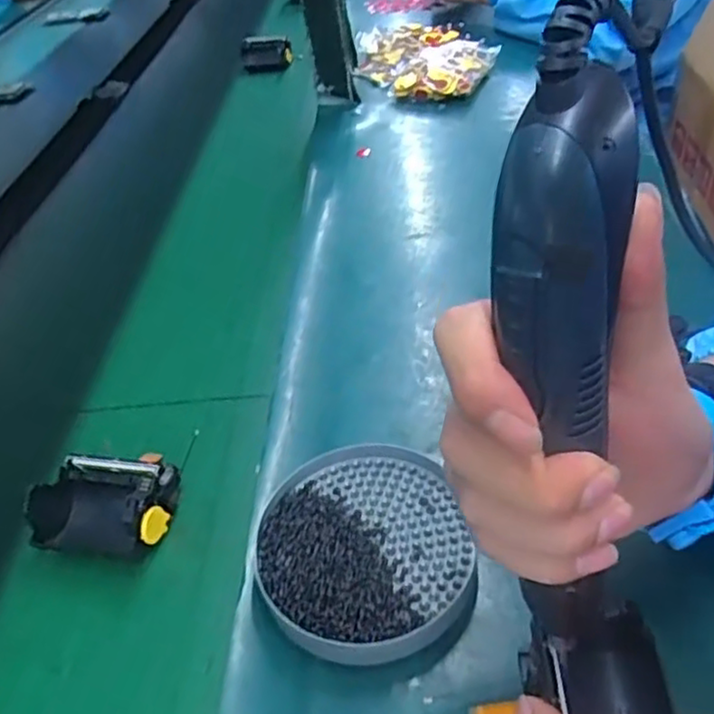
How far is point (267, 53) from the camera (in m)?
0.98
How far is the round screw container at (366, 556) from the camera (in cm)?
35.4
